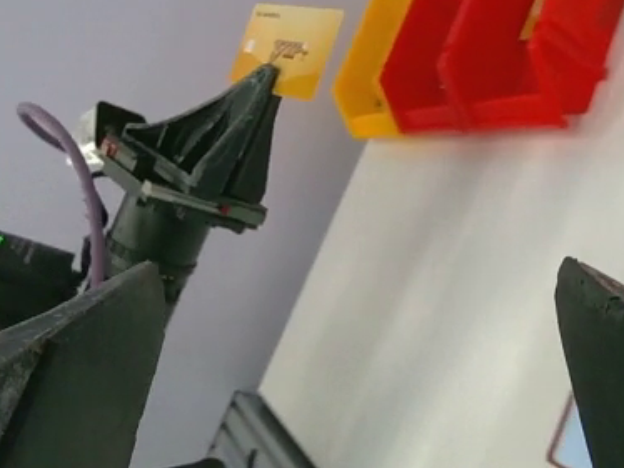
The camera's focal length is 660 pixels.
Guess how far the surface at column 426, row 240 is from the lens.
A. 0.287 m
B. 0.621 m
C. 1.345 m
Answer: B
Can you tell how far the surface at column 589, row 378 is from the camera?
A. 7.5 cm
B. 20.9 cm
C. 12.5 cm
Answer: C
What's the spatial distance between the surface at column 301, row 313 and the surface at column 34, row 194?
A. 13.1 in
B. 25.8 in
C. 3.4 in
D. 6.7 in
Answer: A
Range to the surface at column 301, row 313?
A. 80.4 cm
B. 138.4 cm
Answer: A
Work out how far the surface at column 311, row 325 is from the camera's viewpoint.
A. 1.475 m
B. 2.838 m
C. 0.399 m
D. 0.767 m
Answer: D
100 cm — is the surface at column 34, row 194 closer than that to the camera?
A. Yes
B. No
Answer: A
